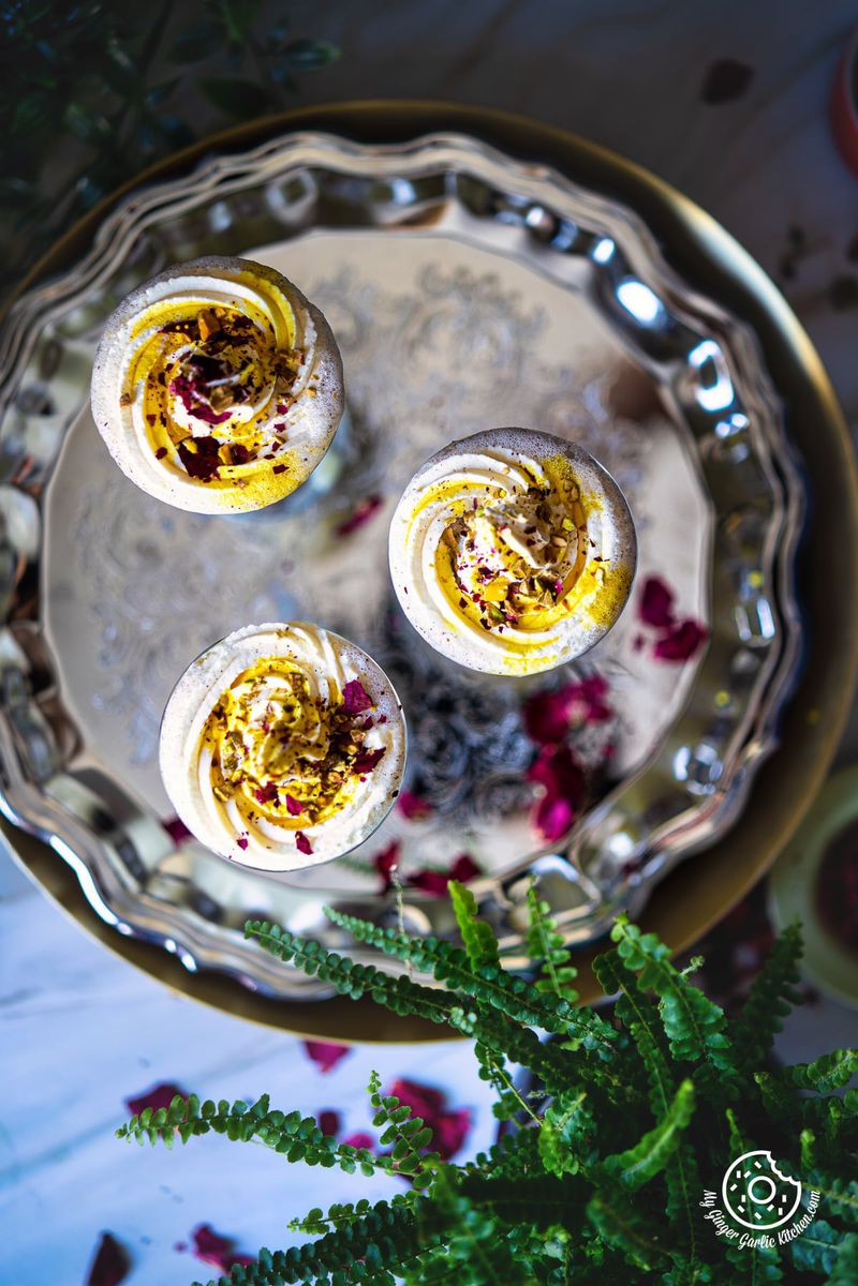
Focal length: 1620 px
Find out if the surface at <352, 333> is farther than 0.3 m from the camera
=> Yes.
